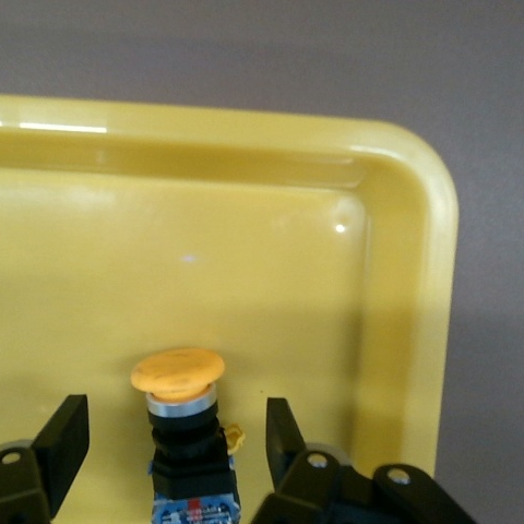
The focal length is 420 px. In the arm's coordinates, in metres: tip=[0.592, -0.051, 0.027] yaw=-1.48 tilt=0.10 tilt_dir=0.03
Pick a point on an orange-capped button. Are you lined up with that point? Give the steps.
Orange-capped button: pixel (181, 420)
Where the gripper would land: (180, 415)
Gap right in the picture ≈ 0.001 m
Gap up in the picture ≈ -0.002 m
Picture right, in the arm's axes = (cos(yaw), sin(yaw)) = (cos(-1.48), sin(-1.48)) = (0.091, -0.996)
Picture up, in the arm's axes = (-sin(yaw), cos(yaw)) = (0.996, 0.091)
Move = gap right × picture right + gap up × picture up = 0.001 × (0.091, -0.996) + (-0.002) × (0.996, 0.091) = (-0.002, -0.001) m
New position = tip + move = (0.592, -0.051) + (-0.002, -0.001) = (0.590, -0.052) m
Length of the move = √((-0.002)² + (-0.001)²) = 0.002 m
Lined up (within 0.02 m)? 0.002 < 0.02, so yes
